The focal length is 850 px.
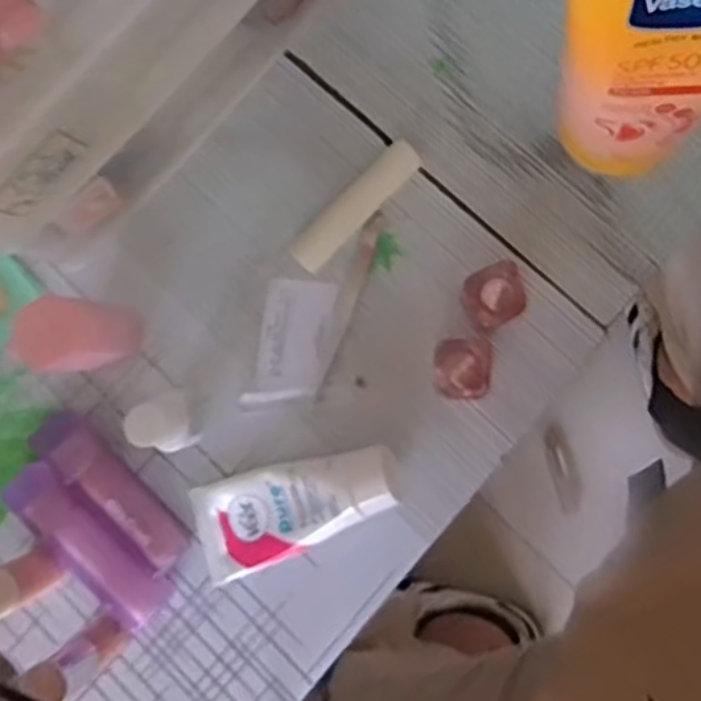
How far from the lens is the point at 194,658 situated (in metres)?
0.436

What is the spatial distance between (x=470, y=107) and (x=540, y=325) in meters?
0.116

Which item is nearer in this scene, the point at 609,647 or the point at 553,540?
the point at 609,647

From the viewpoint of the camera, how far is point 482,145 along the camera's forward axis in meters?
0.418

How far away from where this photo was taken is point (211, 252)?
434 millimetres

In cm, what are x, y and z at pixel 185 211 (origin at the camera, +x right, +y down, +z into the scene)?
(-8.3, -7.2, 43.5)

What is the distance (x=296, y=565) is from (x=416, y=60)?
254 mm

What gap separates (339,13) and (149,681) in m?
0.333

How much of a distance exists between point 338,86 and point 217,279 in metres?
0.116

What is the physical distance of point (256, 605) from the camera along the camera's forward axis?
16.99 inches

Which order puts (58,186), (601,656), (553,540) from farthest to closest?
(553,540) → (601,656) → (58,186)

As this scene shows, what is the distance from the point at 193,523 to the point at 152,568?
0.025m

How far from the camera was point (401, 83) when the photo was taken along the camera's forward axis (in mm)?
420

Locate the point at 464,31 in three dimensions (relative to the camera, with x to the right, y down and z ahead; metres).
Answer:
(0.059, -0.167, 0.421)

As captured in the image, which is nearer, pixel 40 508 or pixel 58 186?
pixel 58 186

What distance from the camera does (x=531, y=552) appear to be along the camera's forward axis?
3.133ft

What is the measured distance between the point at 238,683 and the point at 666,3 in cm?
35.1

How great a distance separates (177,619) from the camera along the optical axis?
0.438 m

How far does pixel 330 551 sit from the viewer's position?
0.426 meters

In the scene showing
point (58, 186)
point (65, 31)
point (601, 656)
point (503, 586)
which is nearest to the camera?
point (65, 31)

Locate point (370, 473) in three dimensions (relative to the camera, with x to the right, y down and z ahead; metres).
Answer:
(0.010, 0.052, 0.399)

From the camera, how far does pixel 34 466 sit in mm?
429

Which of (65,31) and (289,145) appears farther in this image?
(289,145)
